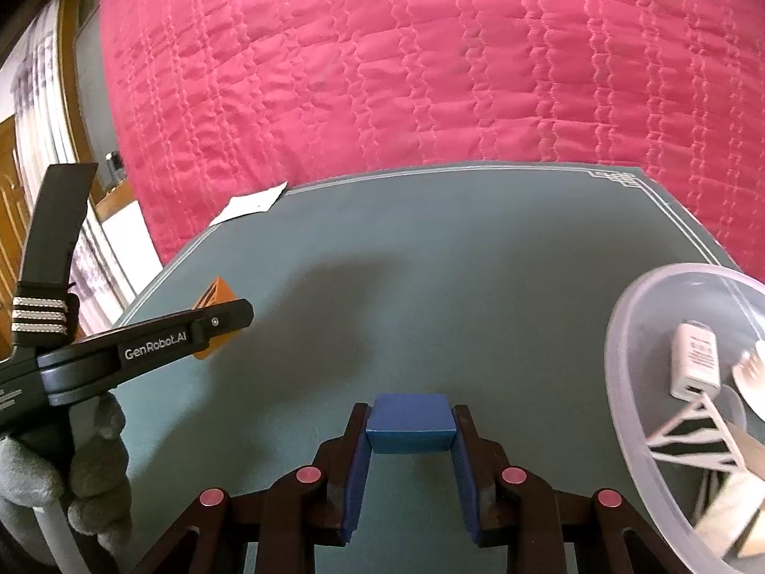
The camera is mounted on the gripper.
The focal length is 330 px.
If the blue block at (403, 424) and the white adapter exchange spots in this image, where does the white adapter sit relative to the blue block at (403, 424), right or left? -> left
Seen through the back of a slide of this image, which side holds the orange block at (218, 293), right or left? -> right
If the camera were focused on the blue block at (403, 424), would switching to the orange block at (218, 293) mean focusing nearer? -> no
If the white adapter were nudged slightly to the right from the camera's view, would the white adapter and the orange block at (218, 293) end up further apart or closer together? -> further apart
If the gripper traveled in a straight line from the camera to each object, which trip would be longer, the orange block at (218, 293) or the blue block at (403, 424)? -> the orange block
